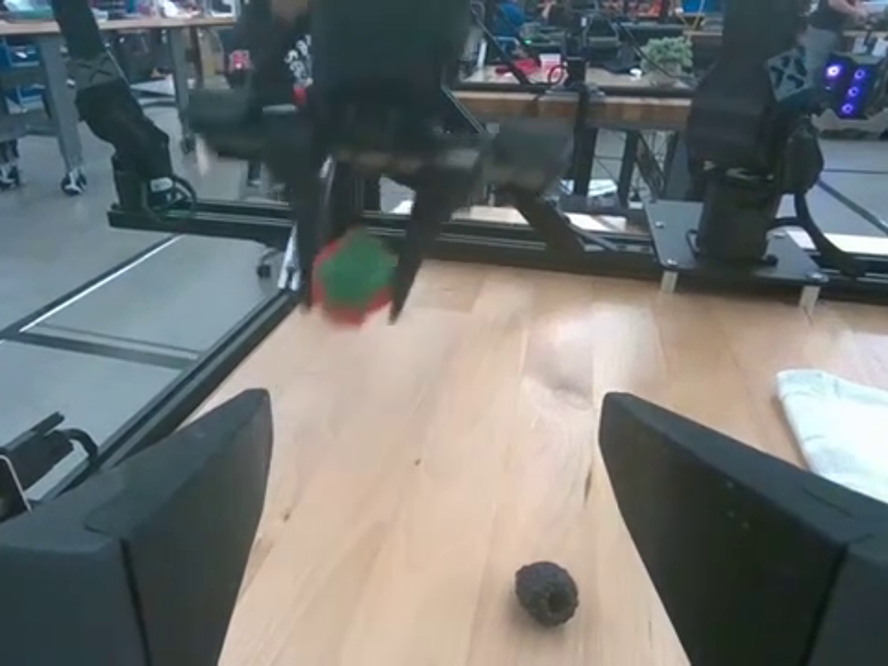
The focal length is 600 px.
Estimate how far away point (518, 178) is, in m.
0.303
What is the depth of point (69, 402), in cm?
177.4
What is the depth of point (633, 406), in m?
0.098
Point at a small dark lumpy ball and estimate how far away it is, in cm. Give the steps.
Location: (548, 591)
Opposite edges: (526, 611), (566, 572)
Apparent size = sqrt((566 - 526)^2 + (611 - 572)^2) = 56 px
True size ≈ 2.2 cm
Distance = focal length * true size / apparent size = 600 * 2.2 / 56 = 23.6 cm
